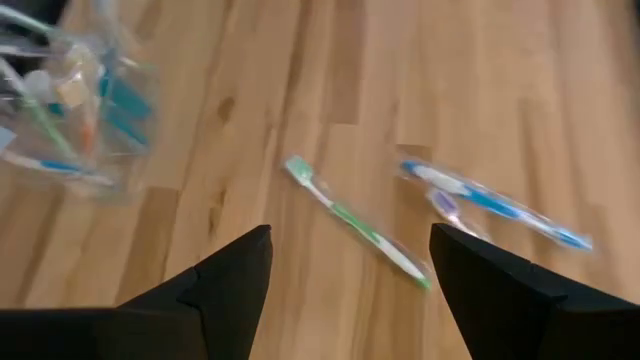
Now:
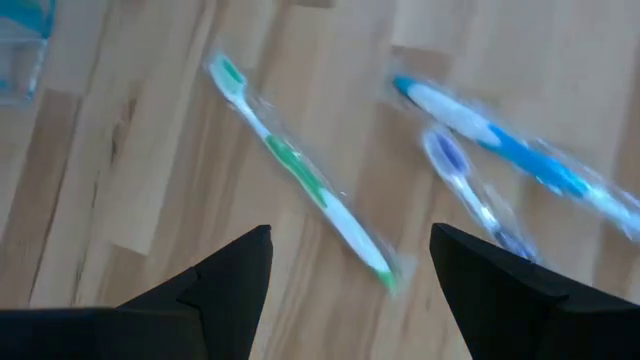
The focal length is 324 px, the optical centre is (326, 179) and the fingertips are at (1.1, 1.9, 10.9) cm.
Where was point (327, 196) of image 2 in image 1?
[377, 236]
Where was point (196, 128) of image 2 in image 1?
[277, 205]
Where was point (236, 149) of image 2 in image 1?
[307, 217]
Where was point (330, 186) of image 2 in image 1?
[377, 231]
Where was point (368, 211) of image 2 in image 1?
[404, 242]
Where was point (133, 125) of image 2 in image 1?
[225, 207]
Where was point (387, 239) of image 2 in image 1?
[418, 256]
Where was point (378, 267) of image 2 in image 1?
[417, 276]
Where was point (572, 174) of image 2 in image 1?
[510, 206]
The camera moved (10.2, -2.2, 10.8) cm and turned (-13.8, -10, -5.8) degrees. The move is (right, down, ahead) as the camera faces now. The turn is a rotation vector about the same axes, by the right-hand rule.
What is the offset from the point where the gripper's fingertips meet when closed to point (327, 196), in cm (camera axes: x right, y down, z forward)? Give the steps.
Match in image 1: (377, 236)
Lens distortion: small
With the camera's turn undone = (377, 236) rotated by (13.8, 10, 5.8) degrees = (434, 166)
Shift in x = 434 − 327 = 107 px
Pixels from centre = 434 − 326 = 108 px
Depth = (focal length × move right − pixels from centre × move ahead) / shift = (324 × 10.2 − 108 × 10.8) / 107 = (3304.8 − 1166.4) / 107 = 2138.4 / 107 = 20.0 cm
Right of the camera = (x − centre x) × depth / focal length = (327 − 326) × 20.0 / 324 = 0.1 cm
Down from the camera = (y − centre y) × depth / focal length = (196 − 179) × 20.0 / 324 = 1.0 cm
From the fingertips = (right, down, depth) − fingertips = (0.1, 1.0, 20.0) − (1.1, 1.9, 10.9) = (-1.0, -0.9, 9.1) cm
Between the fingers? no
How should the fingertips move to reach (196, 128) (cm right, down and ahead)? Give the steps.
Match in image 1: (277, 205)
Lens distortion: small
With the camera's turn undone = (277, 205) rotated by (13.8, 10, 5.8) degrees = (335, 124)
Shift in x = 335 − 196 = 139 px
Pixels from centre = 335 − 326 = 9 px
Depth = (focal length × move right − pixels from centre × move ahead) / shift = (324 × 10.2 − 9 × 10.8) / 139 = (3304.8 − 97.2) / 139 = 3207.6 / 139 = 23.1 cm
Right of the camera = (x − centre x) × depth / focal length = (196 − 326) × 23.1 / 324 = -9.3 cm
Down from the camera = (y − centre y) × depth / focal length = (128 − 179) × 23.1 / 324 = -3.6 cm
From the fingertips = (right, down, depth) − fingertips = (-9.3, -3.6, 23.1) − (1.1, 1.9, 10.9) = (-10.4, -5.5, 12.2) cm
Between the fingers? no
